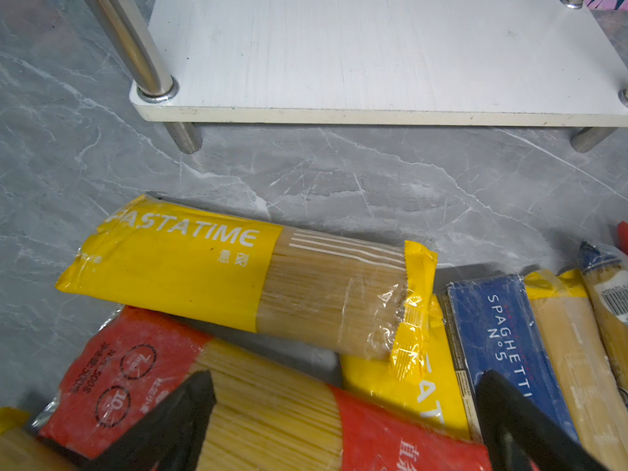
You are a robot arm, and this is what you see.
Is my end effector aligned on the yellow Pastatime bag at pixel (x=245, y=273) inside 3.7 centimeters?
nope
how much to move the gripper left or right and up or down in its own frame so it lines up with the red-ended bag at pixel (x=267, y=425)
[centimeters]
To center the red-ended bag at pixel (x=267, y=425) on the tool axis, the gripper moves 4.7 centimeters to the left and 8.9 centimeters down.
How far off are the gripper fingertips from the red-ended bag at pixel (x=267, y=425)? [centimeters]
roughly 10.9 centimeters
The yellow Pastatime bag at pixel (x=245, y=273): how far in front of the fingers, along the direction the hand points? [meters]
The yellow Pastatime bag at pixel (x=245, y=273) is 0.105 meters ahead.
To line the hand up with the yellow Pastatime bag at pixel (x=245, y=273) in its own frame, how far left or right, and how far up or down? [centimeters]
To center the yellow Pastatime bag at pixel (x=245, y=273) on the tool axis, the gripper moves 7.1 centimeters to the left and 2.9 centimeters down.
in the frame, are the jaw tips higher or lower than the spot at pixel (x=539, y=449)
The jaw tips are higher in the frame.
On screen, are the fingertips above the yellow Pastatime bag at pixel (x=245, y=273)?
Nope.
